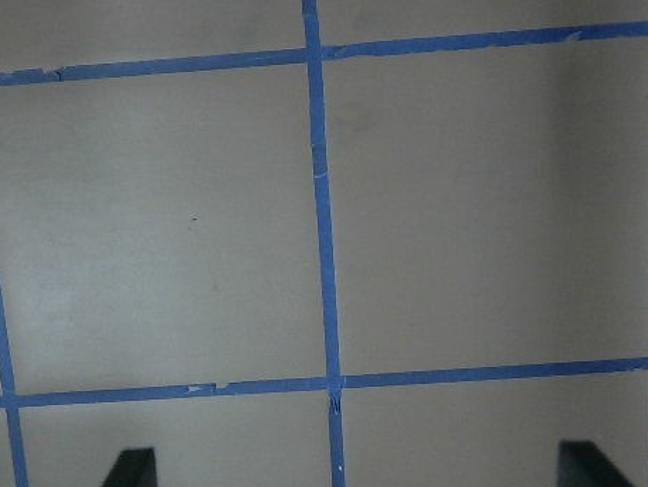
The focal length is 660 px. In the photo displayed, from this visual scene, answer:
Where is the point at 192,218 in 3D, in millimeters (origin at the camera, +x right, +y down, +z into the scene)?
(-95, -18, 471)

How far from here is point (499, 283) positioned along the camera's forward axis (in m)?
0.48

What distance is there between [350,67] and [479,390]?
0.833 feet

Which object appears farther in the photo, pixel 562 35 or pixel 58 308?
pixel 58 308

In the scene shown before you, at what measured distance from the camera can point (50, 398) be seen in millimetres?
494

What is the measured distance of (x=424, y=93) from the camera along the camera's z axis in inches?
17.96

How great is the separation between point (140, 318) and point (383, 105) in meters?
0.23

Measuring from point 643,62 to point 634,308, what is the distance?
0.17 meters

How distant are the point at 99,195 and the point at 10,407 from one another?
0.584ft

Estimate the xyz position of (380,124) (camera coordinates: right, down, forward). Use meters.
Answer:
(0.040, -0.083, 0.460)

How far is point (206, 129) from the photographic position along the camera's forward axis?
460 mm

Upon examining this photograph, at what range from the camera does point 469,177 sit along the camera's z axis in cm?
46.7

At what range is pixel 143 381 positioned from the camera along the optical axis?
49.2cm

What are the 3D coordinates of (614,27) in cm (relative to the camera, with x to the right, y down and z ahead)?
(19.8, -14.7, 44.8)

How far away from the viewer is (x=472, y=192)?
0.47m

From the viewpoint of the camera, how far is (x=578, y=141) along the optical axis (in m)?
0.46

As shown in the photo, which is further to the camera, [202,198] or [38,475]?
[38,475]

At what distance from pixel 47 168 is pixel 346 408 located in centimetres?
28.1

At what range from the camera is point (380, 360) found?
490mm

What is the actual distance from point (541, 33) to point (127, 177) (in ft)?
1.00

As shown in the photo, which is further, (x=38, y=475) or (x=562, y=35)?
(x=38, y=475)
